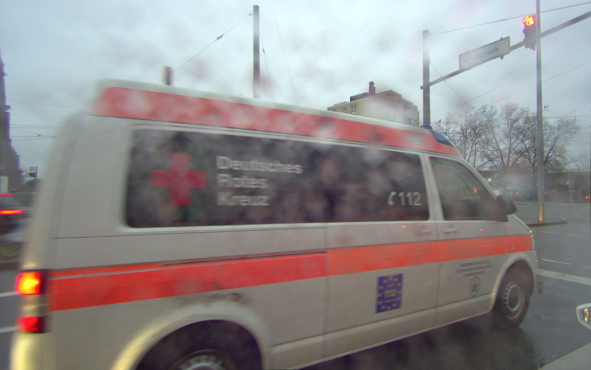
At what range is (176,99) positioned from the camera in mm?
1723

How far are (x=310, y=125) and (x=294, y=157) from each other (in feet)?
0.99

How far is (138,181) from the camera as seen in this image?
1707 millimetres

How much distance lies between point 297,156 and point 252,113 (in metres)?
0.42

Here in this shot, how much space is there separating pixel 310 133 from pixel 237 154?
65 centimetres

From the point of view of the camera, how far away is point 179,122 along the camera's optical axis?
160 cm

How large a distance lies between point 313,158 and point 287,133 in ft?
0.82

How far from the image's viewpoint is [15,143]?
143 centimetres

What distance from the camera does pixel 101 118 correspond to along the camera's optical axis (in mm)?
1634

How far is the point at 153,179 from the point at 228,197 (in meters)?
0.40

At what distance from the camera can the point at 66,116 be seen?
157 centimetres

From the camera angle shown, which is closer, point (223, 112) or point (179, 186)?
point (179, 186)

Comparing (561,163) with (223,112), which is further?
(561,163)

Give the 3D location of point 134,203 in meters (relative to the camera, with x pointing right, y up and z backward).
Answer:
(-0.90, -0.09, -1.66)

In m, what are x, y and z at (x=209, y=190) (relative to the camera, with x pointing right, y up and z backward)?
(-0.51, -0.02, -1.73)

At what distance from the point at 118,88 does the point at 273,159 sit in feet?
3.11

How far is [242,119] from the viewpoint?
197cm

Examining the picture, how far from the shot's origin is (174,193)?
1675 mm

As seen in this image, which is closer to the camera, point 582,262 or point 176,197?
point 176,197

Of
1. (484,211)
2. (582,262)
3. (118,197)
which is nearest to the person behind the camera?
(118,197)

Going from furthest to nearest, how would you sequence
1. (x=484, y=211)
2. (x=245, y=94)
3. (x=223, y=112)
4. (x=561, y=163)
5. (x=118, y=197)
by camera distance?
(x=561, y=163), (x=484, y=211), (x=245, y=94), (x=223, y=112), (x=118, y=197)

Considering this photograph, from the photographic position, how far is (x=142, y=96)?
5.75ft

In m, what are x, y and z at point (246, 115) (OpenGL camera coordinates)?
(-0.34, 0.45, -2.00)
